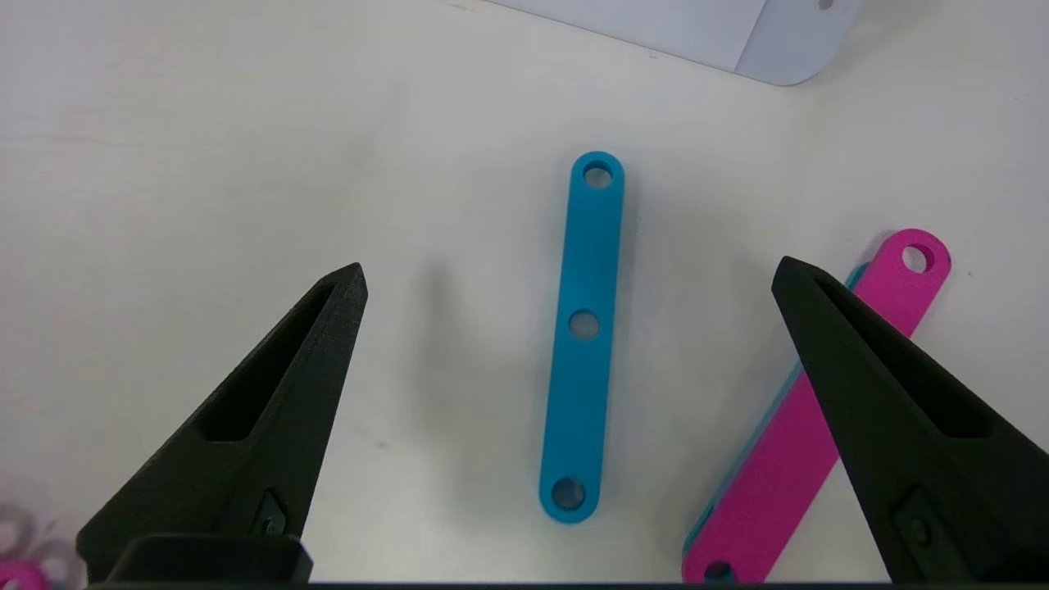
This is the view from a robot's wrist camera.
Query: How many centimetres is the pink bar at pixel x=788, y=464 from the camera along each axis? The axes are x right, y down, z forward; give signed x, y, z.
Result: (7.4, 4.6, 15.2)
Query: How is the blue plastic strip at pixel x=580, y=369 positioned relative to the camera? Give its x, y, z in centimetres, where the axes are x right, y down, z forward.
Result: (1.6, 2.1, 16.5)
